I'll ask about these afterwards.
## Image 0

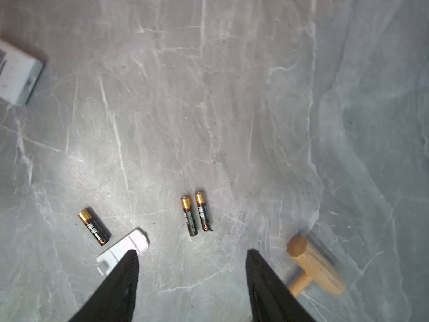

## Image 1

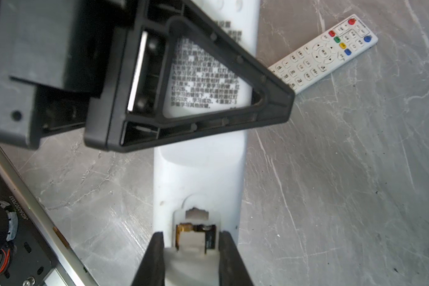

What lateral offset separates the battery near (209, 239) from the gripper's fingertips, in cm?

0.7 centimeters right

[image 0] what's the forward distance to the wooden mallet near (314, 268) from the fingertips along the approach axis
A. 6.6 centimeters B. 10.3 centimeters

A

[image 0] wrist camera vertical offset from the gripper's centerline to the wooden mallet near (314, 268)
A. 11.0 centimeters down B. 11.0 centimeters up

A

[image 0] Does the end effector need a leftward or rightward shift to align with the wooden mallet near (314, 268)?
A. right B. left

A

